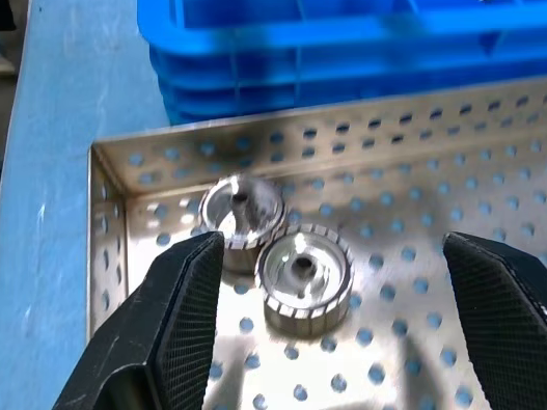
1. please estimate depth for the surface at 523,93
around 177 millimeters
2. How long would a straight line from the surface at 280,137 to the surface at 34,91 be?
around 142 millimeters
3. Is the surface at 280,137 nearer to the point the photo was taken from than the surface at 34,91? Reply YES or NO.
YES
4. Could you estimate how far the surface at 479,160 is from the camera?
around 193 millimeters
